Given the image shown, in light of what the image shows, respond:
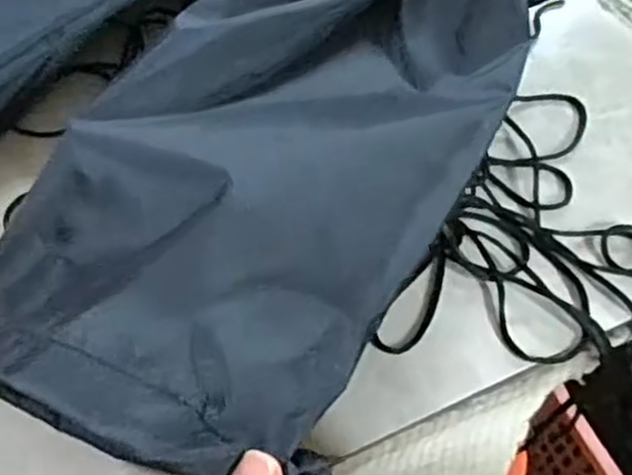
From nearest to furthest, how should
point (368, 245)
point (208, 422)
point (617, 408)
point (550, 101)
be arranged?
point (208, 422) < point (368, 245) < point (550, 101) < point (617, 408)

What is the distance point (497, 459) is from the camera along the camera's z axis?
486mm

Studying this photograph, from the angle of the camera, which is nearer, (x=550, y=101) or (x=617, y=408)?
(x=550, y=101)

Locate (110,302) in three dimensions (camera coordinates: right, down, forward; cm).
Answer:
(-9.3, 2.9, 30.9)

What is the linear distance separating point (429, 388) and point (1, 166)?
32.8 cm

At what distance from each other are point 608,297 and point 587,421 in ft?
1.492

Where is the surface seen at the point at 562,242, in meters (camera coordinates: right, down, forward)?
(0.151, 0.002, 0.451)

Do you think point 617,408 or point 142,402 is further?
point 617,408

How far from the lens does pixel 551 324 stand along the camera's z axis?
16.56 inches

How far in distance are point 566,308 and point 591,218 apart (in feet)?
0.235

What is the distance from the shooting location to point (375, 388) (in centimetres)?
40.2

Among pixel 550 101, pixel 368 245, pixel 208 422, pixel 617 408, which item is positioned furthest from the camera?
pixel 617 408

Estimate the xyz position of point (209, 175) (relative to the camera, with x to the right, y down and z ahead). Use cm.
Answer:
(-5.8, -3.4, 36.9)

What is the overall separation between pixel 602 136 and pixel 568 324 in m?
0.155

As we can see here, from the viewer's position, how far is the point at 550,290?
0.429 metres

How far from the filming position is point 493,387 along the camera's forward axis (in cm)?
41.4

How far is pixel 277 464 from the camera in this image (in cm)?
25.3

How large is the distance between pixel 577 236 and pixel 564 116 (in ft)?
0.327

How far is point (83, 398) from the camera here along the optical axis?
0.272 m

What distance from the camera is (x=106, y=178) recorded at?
0.364 metres

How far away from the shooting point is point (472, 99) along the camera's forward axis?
1.316 feet

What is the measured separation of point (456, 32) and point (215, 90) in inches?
6.33
